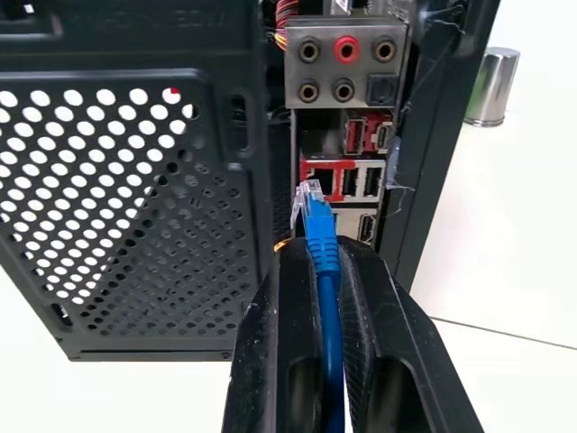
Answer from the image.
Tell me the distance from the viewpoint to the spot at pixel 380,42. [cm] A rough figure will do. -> 11 cm
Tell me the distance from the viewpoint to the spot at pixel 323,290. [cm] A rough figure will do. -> 8 cm
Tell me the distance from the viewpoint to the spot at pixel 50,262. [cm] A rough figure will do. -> 16 cm
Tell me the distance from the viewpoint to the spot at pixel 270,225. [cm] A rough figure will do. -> 15 cm
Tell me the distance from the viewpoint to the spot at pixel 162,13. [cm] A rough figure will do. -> 10 cm
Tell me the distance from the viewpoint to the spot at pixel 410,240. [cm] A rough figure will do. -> 15 cm
